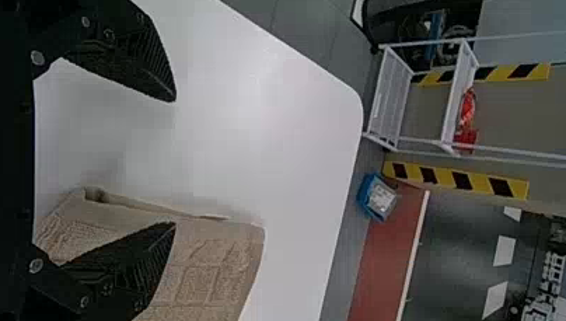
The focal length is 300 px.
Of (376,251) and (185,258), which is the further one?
(376,251)

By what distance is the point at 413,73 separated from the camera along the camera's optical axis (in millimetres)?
1983

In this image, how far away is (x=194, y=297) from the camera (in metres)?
0.235

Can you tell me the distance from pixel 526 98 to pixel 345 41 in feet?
3.312

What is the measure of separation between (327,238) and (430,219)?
2842mm

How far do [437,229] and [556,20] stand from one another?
2.006m

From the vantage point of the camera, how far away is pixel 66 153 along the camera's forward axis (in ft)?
0.584

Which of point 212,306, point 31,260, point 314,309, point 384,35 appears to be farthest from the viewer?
point 384,35

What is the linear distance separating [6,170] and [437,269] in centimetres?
368.8

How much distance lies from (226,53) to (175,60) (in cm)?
4.2

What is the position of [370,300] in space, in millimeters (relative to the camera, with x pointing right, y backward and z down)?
(649, -2223, 1039)

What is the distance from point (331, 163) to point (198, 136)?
0.164 meters

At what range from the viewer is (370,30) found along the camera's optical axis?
170.1 centimetres

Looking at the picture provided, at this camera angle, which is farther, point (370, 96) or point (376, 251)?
point (376, 251)

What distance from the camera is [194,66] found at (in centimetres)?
22.3

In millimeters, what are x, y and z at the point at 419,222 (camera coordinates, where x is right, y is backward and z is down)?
(1188, -2606, 536)

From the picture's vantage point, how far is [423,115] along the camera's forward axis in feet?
6.321

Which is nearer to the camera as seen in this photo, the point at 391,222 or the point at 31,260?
the point at 31,260

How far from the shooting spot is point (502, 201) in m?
1.832

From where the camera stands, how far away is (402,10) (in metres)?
1.627

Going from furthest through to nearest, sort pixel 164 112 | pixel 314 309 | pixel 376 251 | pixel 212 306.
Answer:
pixel 376 251 > pixel 314 309 > pixel 212 306 > pixel 164 112

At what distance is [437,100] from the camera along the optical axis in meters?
1.883

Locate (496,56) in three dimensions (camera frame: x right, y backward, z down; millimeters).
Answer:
(1239, -1720, -602)
